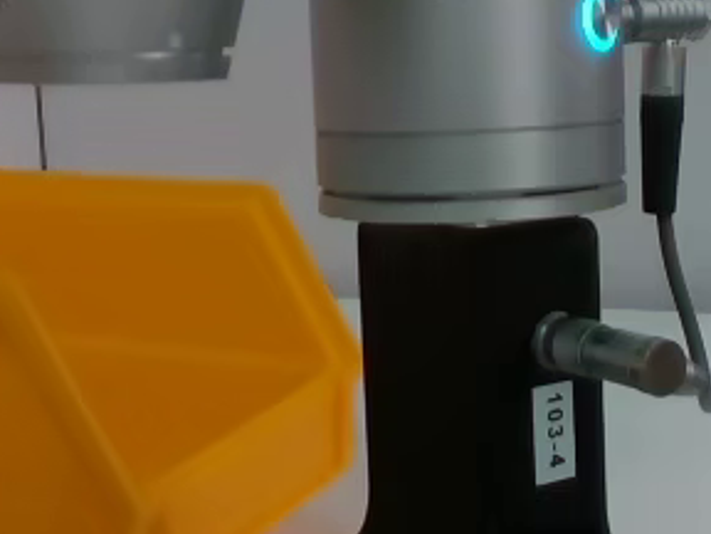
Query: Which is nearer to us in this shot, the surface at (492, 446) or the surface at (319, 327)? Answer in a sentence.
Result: Depth-wise, of the surface at (492, 446) and the surface at (319, 327), the nearer is the surface at (492, 446).
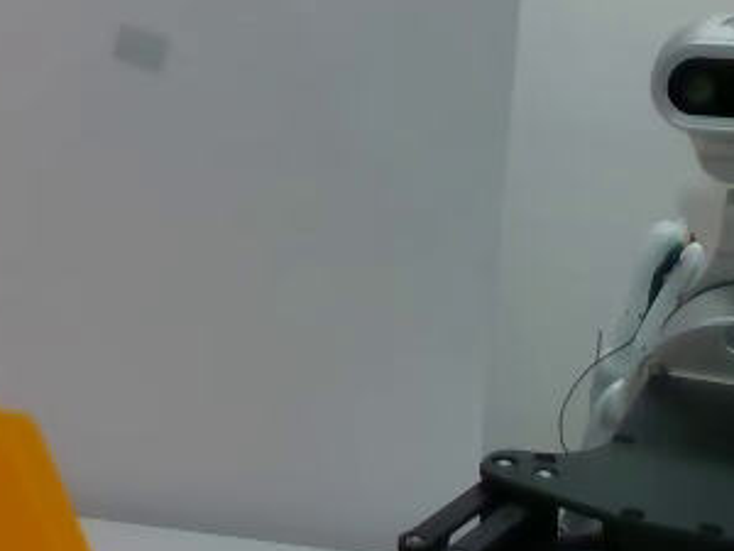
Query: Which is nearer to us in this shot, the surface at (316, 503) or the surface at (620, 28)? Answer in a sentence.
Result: Depth-wise, of the surface at (316, 503) and the surface at (620, 28), the nearer is the surface at (316, 503).
